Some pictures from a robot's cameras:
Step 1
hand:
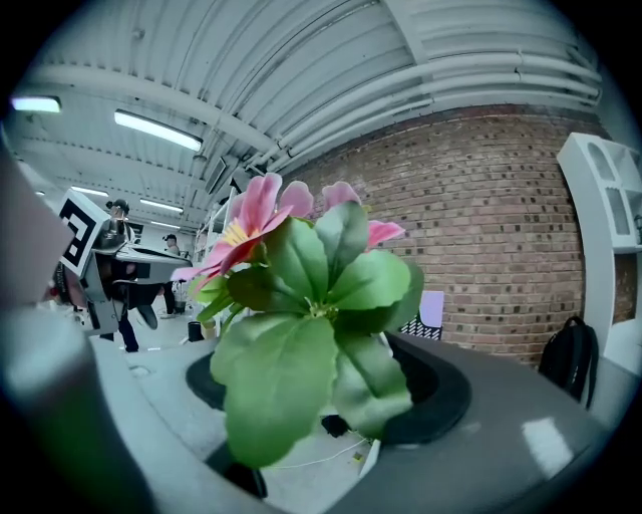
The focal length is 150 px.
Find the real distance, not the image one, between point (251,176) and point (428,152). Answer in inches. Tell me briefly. Best guess: 90.8in.
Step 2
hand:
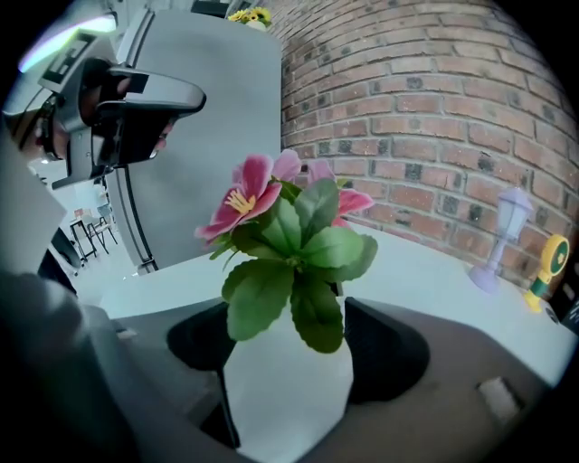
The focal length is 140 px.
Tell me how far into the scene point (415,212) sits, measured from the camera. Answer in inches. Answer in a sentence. Its depth is about 10.6in.
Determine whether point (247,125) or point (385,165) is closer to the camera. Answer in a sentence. Point (385,165) is nearer the lens.
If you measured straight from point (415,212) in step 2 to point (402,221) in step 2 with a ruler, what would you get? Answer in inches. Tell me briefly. Just about 1.7in.
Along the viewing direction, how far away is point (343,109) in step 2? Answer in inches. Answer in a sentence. It's roughly 12.6in from the lens.
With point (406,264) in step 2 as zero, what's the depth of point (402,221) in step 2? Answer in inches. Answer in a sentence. It's 3.0in deeper.
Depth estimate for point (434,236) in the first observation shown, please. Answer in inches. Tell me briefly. Looks like 33.8in.
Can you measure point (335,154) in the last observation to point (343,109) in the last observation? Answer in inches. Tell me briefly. Around 5.6in.
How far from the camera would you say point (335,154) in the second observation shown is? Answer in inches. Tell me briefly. About 15.5in.
